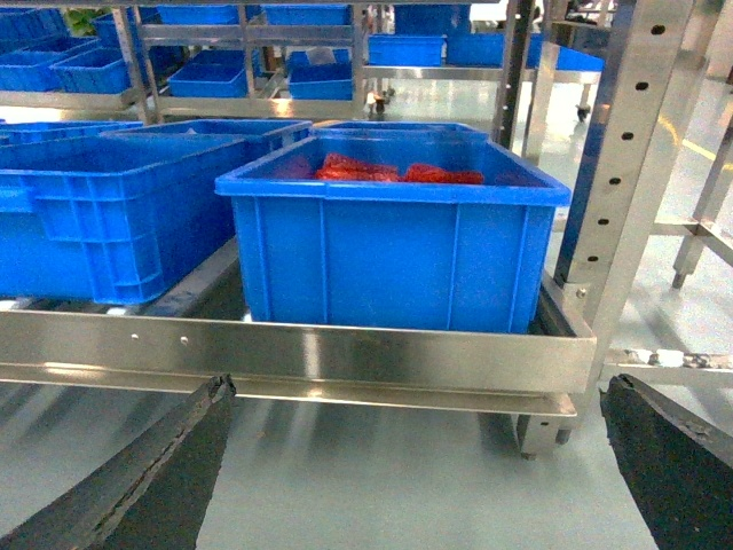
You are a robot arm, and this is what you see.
Distance of the blue bin at x=431, y=257 from the gripper fingertips? No need to be exact. Reply in plain English.
The blue bin at x=431, y=257 is located 38 centimetres from the end effector's fingertips.
